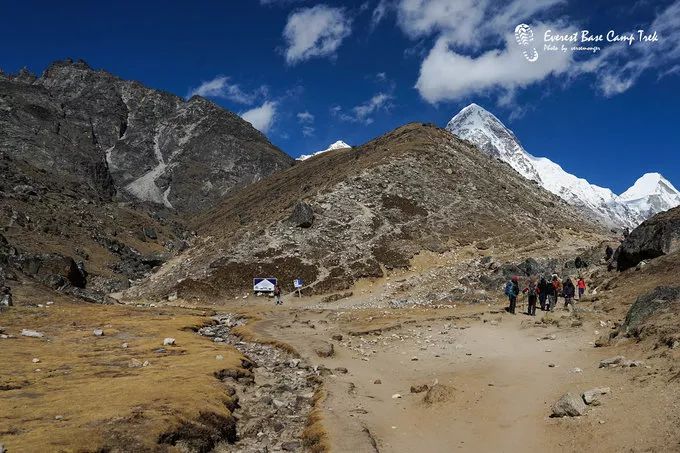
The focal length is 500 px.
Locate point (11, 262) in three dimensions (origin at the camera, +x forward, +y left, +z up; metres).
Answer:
(61.59, 40.82, -4.47)

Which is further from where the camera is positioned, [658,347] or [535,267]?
[535,267]

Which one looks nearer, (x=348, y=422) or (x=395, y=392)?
(x=348, y=422)

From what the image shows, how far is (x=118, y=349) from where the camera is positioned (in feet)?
101

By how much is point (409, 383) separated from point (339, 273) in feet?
145

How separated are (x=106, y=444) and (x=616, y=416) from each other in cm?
1459

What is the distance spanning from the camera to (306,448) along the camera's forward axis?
16406 millimetres

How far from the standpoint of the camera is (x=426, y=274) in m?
64.7

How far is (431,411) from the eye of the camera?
58.9 ft

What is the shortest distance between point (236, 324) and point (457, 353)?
86.3 ft

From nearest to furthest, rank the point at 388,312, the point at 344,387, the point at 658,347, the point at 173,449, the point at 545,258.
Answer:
the point at 173,449 → the point at 658,347 → the point at 344,387 → the point at 388,312 → the point at 545,258

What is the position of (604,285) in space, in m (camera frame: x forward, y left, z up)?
(39.53, -21.10, -4.71)

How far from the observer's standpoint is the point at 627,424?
13336mm

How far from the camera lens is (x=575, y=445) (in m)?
13.3

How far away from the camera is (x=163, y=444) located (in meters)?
15.3

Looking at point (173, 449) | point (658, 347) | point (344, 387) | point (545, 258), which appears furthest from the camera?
point (545, 258)

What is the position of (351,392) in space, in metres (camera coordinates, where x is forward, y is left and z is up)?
(21.33, -0.49, -7.14)

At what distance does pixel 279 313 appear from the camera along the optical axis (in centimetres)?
5041

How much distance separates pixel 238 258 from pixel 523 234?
44.4 m

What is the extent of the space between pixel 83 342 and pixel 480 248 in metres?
54.8

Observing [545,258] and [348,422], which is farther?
[545,258]

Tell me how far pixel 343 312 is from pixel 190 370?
2393 cm

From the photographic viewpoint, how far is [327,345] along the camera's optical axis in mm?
30234
